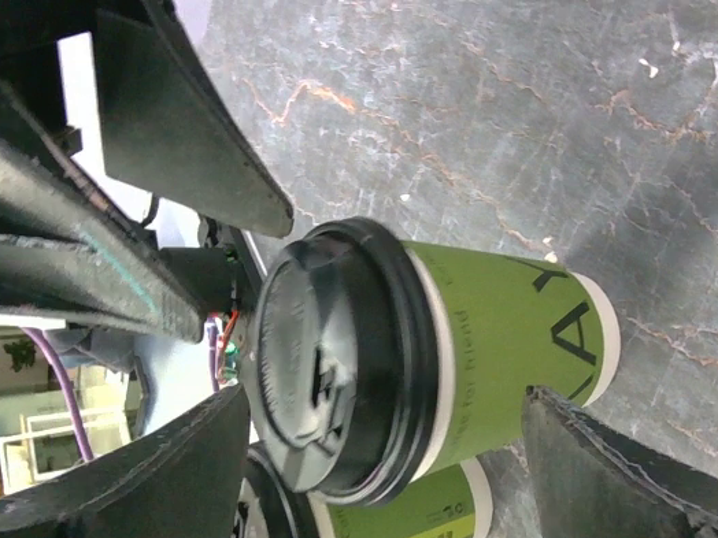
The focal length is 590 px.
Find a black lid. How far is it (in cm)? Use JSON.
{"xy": [347, 342], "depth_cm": 15.8}
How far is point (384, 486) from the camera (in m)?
0.17
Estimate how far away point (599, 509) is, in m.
0.10
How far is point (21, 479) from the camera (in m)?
4.12
